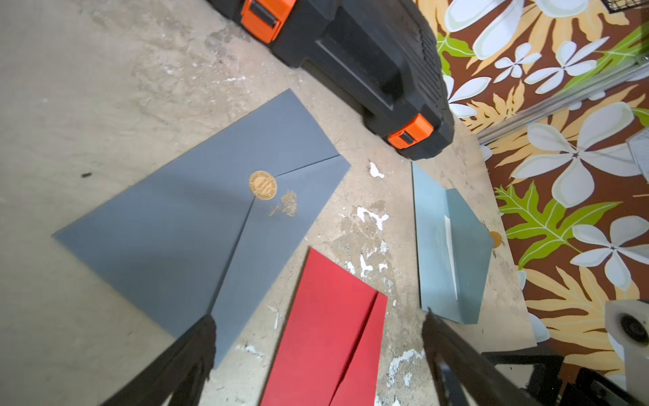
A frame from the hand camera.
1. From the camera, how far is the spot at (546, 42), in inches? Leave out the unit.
20.6
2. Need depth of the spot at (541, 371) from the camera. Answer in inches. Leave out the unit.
9.0
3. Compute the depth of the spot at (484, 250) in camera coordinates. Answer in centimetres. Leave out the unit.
35.0
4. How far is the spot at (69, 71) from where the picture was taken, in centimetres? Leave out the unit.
13.8
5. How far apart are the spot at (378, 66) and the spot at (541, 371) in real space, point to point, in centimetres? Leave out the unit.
35.7
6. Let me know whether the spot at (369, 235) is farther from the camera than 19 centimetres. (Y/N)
Y
